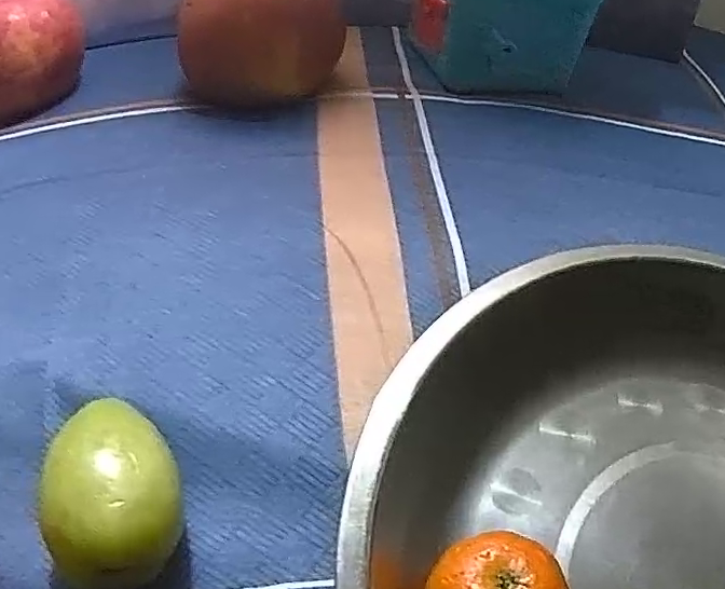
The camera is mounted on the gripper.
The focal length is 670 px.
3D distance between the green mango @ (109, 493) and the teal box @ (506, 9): 26.0 cm.
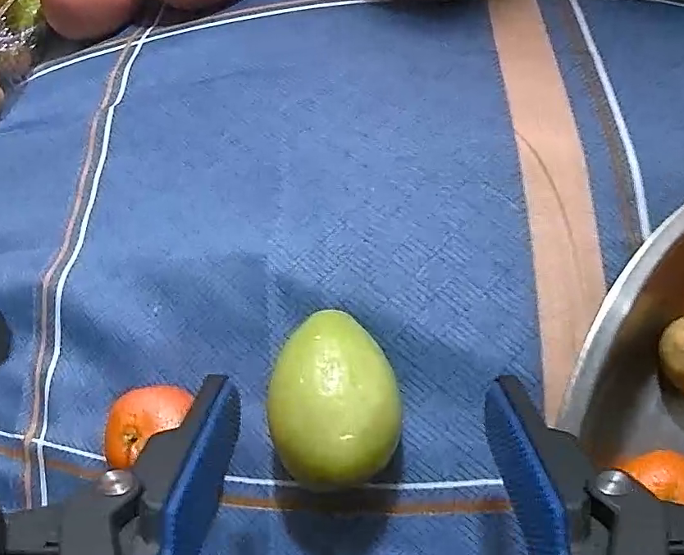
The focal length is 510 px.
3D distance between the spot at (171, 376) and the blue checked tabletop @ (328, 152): 10.5 cm.
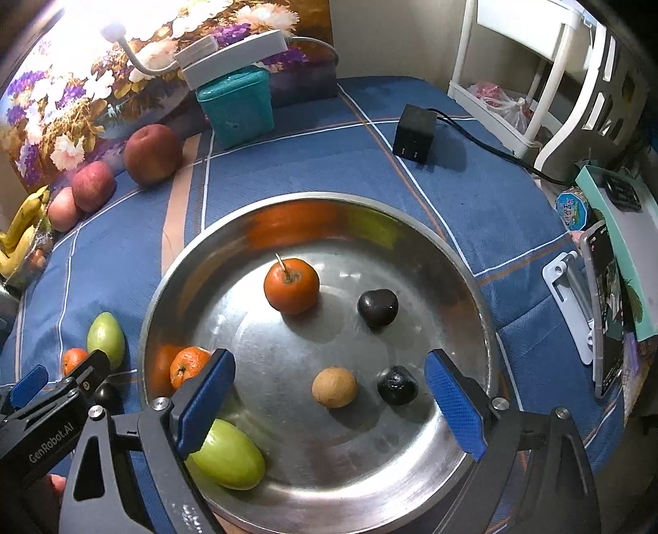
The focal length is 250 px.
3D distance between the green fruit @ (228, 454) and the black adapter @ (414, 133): 29.2 cm.
